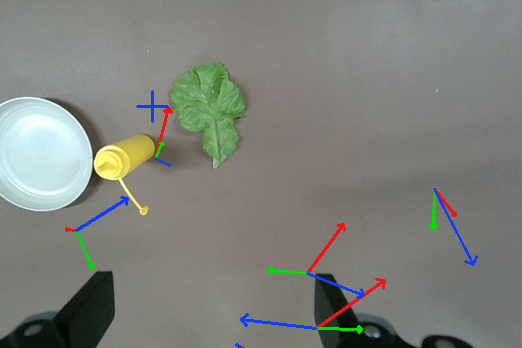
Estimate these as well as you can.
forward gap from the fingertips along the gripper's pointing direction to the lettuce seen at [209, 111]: 16.6 inches
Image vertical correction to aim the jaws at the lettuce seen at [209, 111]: up
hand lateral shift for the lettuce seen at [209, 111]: left by 1.4 inches
